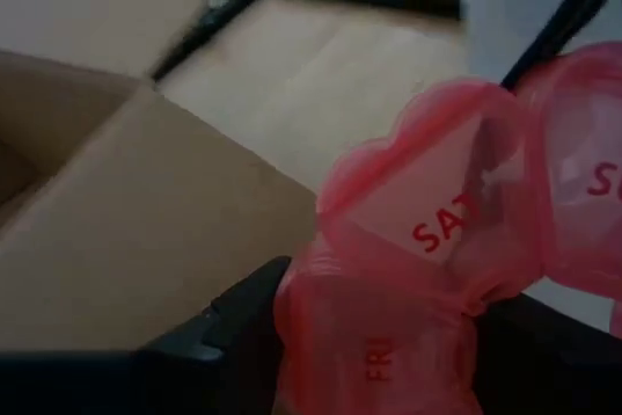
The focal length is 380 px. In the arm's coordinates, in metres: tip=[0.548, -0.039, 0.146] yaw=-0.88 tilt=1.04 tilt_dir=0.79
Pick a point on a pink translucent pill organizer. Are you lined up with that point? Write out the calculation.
Pink translucent pill organizer: pixel (447, 232)
Spot straight below the gripper: (369, 277)
Gap right in the picture ~ 0.018 m
Gap up in the picture ~ -0.010 m (measured in the arm's xy plane; from this camera angle, the point appears above the landing spot)
Picture right, in the arm's axes = (cos(yaw), sin(yaw)) = (cos(-0.88), sin(-0.88)) = (0.637, -0.771)
Picture up, in the arm's axes = (-sin(yaw), cos(yaw)) = (0.771, 0.637)
Move = gap right * picture right + gap up * picture up = 0.018 * (0.637, -0.771) + (-0.010) * (0.771, 0.637) = (0.004, -0.020) m
Target = tip + move = (0.548, -0.039) + (0.004, -0.020) = (0.552, -0.059) m
Distance to move = sqrt(0.004**2 + (-0.020)**2) = 0.02040 m
Lined up (within 0.02 m)? 0.02040 >= 0.02, so no
